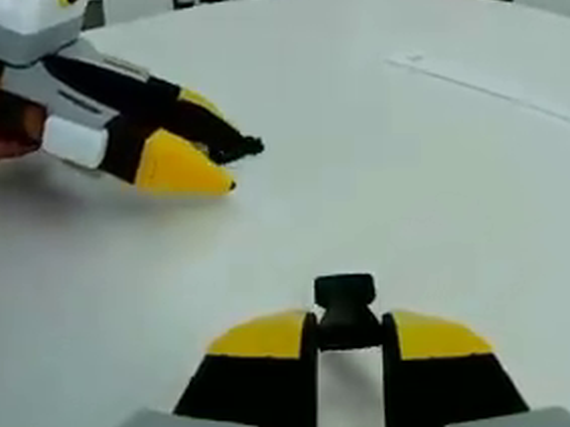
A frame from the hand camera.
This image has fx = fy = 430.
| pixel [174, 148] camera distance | 8.1 inches |
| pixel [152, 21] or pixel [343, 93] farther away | pixel [152, 21] |
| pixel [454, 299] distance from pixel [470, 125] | 7.3 inches |
